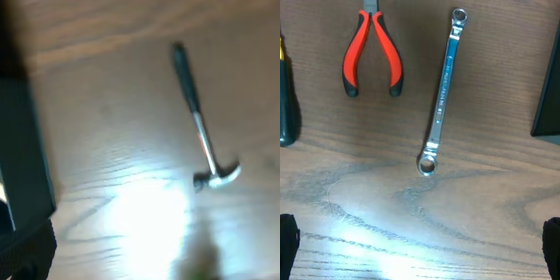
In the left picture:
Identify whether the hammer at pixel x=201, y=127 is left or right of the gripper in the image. right
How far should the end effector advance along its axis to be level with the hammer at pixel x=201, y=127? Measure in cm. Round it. 25
